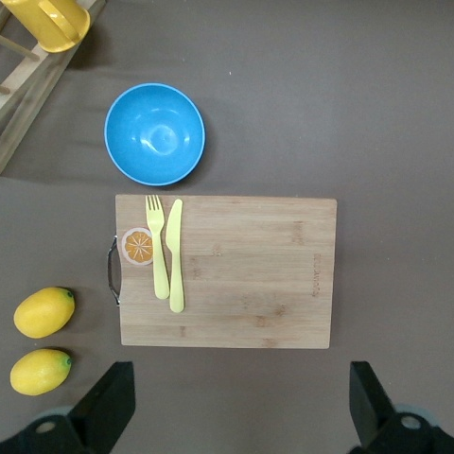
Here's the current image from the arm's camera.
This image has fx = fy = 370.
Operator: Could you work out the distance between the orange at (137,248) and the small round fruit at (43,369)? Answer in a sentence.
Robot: I'd say 0.225 meters.
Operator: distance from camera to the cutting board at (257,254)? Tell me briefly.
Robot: Close to 0.559 meters.
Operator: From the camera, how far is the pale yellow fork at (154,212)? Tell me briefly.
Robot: Roughly 0.543 meters from the viewpoint.
